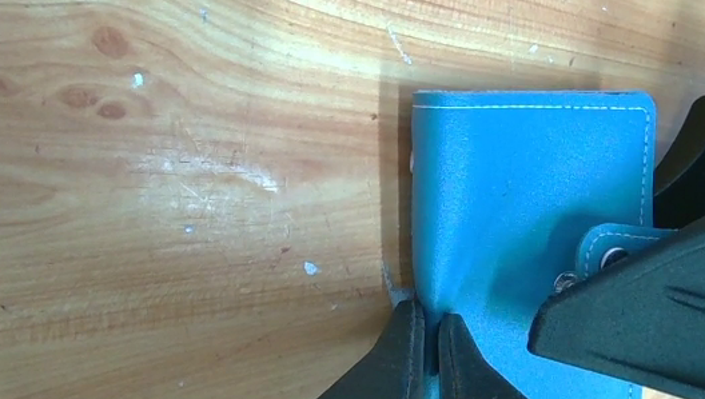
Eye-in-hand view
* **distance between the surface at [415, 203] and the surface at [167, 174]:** 2.1 in
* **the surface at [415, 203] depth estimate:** 5.4 in
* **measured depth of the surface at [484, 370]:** 3.8 in
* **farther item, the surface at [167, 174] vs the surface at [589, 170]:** the surface at [589, 170]
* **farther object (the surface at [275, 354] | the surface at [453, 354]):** the surface at [275, 354]
